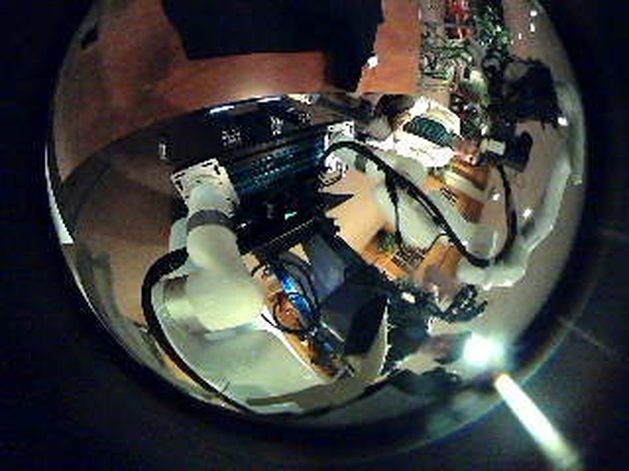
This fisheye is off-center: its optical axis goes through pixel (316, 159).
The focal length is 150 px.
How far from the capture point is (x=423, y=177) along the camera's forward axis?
0.318 meters

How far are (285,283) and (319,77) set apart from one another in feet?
2.697

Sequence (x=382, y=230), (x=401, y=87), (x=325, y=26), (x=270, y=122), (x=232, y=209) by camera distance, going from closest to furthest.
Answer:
1. (x=325, y=26)
2. (x=232, y=209)
3. (x=401, y=87)
4. (x=270, y=122)
5. (x=382, y=230)

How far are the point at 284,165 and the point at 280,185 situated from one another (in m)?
0.069

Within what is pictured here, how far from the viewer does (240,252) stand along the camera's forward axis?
288 mm

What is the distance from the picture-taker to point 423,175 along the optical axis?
320 mm

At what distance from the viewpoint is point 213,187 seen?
1.008 feet

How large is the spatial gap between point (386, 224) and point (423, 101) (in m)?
4.399

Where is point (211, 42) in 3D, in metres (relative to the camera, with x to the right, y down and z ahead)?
(-0.186, -0.206, 0.179)

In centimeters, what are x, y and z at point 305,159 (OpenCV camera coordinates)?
(-3.7, 0.3, 49.3)

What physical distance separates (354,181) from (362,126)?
136.7cm

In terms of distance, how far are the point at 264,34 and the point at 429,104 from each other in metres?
1.307

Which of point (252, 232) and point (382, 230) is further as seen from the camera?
point (382, 230)

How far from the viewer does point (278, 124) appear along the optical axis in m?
0.780

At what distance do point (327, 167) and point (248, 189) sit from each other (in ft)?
0.929

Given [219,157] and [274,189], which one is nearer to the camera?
[219,157]

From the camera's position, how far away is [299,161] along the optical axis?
18.99 inches

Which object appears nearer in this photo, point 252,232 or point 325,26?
point 325,26

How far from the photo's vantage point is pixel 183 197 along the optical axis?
0.284 meters

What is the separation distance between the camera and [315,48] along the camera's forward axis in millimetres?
303

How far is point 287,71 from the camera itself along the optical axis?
296 mm

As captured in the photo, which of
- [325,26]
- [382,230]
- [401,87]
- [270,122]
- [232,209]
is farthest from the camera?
[382,230]

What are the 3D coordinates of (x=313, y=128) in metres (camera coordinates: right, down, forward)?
(-0.010, -0.097, 0.466)
